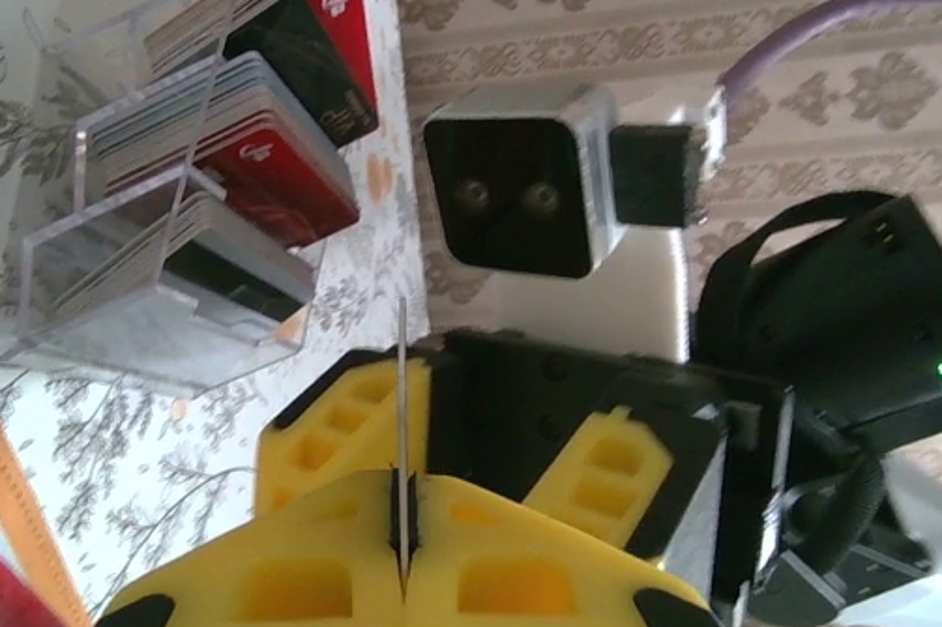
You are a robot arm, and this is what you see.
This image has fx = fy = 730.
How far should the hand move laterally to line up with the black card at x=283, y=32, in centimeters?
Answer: 3.3 left
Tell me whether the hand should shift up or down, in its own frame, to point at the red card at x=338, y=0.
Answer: up
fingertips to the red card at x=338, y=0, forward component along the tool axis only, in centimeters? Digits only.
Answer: 16.2
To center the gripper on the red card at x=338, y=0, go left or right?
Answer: left
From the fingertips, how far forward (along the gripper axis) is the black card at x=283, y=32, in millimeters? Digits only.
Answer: 151
